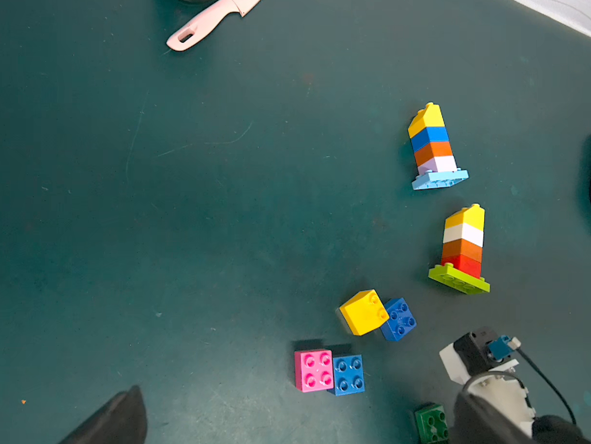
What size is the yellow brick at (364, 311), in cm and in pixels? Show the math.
Physical size: about 3.8 cm
Endpoints: (347, 322), (380, 303)
Apparent size = sqrt((380 - 347)^2 + (322 - 303)^2) = 38 px
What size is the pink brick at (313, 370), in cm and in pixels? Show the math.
Physical size: about 3.6 cm
Endpoints: (295, 372), (332, 369)
Apparent size = sqrt((332 - 295)^2 + (372 - 369)^2) = 37 px
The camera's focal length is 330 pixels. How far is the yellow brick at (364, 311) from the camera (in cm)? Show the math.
Distance from the camera = focal length * physical size / apparent size = 330 * 3.8 / 38 = 33.0 cm
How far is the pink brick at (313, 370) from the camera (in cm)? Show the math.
Distance from the camera = focal length * physical size / apparent size = 330 * 3.6 / 37 = 32.1 cm
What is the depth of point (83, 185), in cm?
28.2
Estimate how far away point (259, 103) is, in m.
0.36
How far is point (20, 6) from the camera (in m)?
0.30
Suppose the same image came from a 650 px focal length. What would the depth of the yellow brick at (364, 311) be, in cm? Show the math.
Distance from the camera = focal length * physical size / apparent size = 650 * 3.8 / 38 = 65.0 cm
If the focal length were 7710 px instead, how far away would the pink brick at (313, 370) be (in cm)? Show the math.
Distance from the camera = focal length * physical size / apparent size = 7710 * 3.6 / 37 = 750.2 cm
